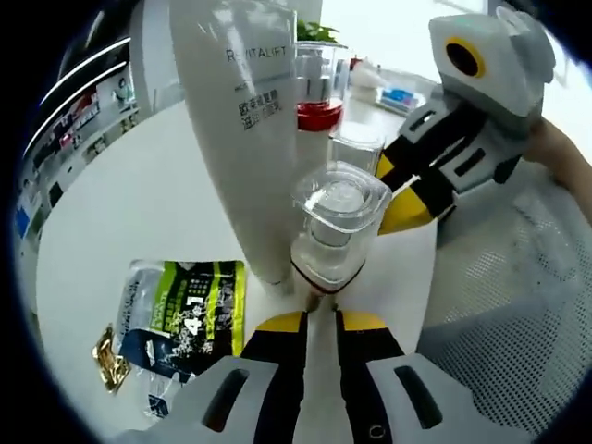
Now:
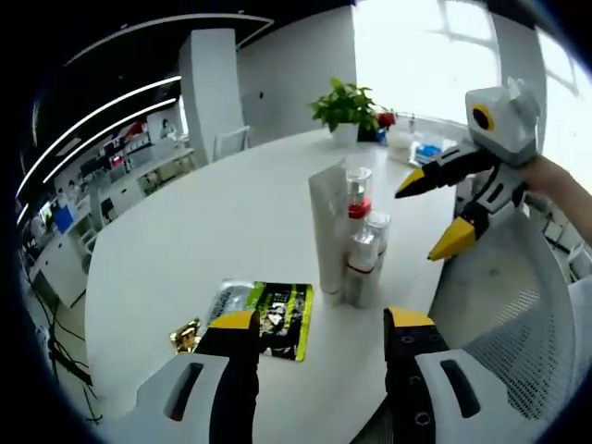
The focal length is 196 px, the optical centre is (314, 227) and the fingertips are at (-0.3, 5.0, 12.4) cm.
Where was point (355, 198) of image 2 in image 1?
[313, 90]
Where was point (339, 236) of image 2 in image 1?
[274, 169]
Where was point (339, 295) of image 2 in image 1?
[286, 285]
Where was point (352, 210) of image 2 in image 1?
[306, 113]
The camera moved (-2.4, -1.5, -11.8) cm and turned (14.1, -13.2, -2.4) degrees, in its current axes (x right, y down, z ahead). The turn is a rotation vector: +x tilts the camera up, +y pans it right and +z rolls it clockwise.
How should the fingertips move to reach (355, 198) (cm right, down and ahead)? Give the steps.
In image 1: (313, 90)
Lens distortion: too large to triangulate
Depth by eye ≈ 21.1 cm
Right of the camera = (x − centre x) × depth / focal length = (355 − 314) × 21.1 / 196 = 4.4 cm
Down from the camera = (y − centre y) × depth / focal length = (198 − 227) × 21.1 / 196 = -3.1 cm
Offset = (right, down, depth) − fingertips = (4.4, -3.1, 21.1) − (-0.3, 5.0, 12.4) = (4.7, -8.1, 8.7) cm
Would closing now pinch that exact spot? no
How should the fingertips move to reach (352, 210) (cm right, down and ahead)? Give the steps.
In image 1: (306, 113)
Lens distortion: too large to triangulate
Depth by eye ≈ 21.1 cm
Right of the camera = (x − centre x) × depth / focal length = (352 − 314) × 21.1 / 196 = 4.1 cm
Down from the camera = (y − centre y) × depth / focal length = (210 − 227) × 21.1 / 196 = -1.8 cm
Offset = (right, down, depth) − fingertips = (4.1, -1.8, 21.1) − (-0.3, 5.0, 12.4) = (4.4, -6.8, 8.7) cm
Would closing now pinch that exact spot? no
